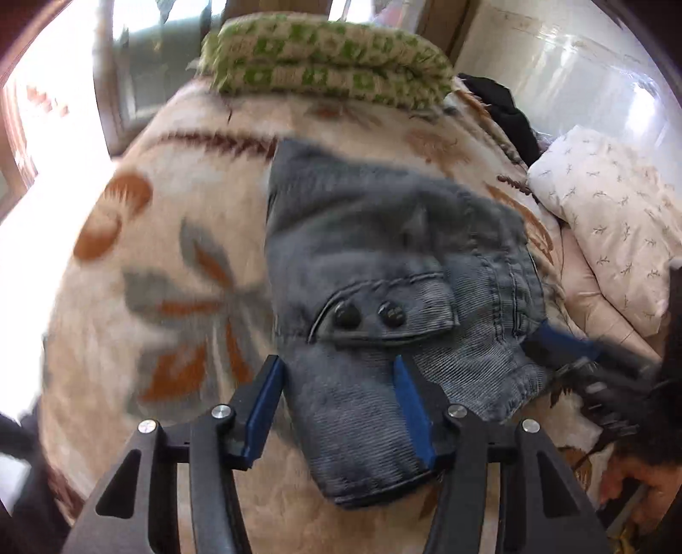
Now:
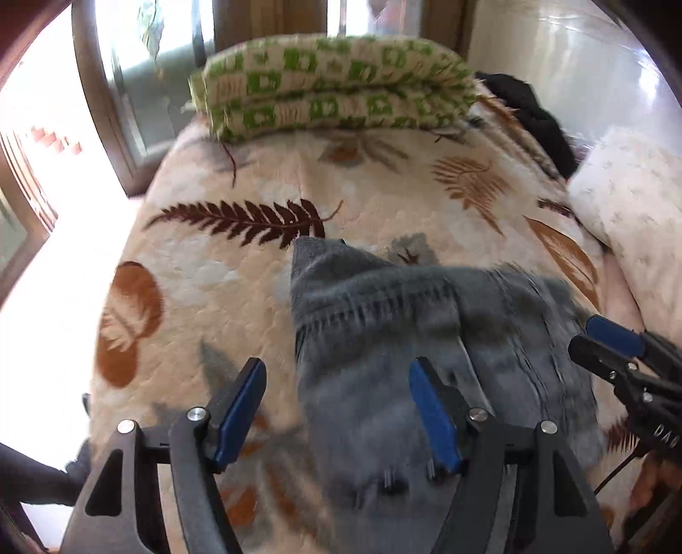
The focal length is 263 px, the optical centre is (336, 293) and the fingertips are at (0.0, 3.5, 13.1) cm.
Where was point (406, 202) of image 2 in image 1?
[375, 149]
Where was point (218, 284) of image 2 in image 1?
[205, 182]
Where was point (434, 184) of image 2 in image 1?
[402, 145]
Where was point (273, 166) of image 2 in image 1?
[264, 113]
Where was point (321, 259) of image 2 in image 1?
[299, 148]
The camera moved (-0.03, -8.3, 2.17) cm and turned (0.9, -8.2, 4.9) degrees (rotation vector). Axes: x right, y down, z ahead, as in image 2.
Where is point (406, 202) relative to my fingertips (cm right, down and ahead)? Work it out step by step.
Match in image 1: (375, 149)
Lens distortion: too large to triangulate
Estimated depth ≈ 27.0 cm
Right of the camera ≈ 7.6 cm
Down from the camera ≈ -10.0 cm
Offset = (right, down, depth) - fingertips = (7.6, -10.0, 27.0) - (0.0, 3.5, 13.1) = (7.6, -13.5, 13.9) cm
If I closed now, would that point be between the fingertips? no
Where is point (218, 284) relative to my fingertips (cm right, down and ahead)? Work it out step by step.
Match in image 1: (205, 182)
Lens distortion: too large to triangulate
Estimated depth ≈ 20.2 cm
Right of the camera ≈ -9.8 cm
Down from the camera ≈ -0.7 cm
Offset = (right, down, depth) - fingertips = (-9.8, -0.7, 20.2) - (0.0, 3.5, 13.1) = (-9.8, -4.2, 7.1) cm
If I closed now, would that point be between the fingertips? no
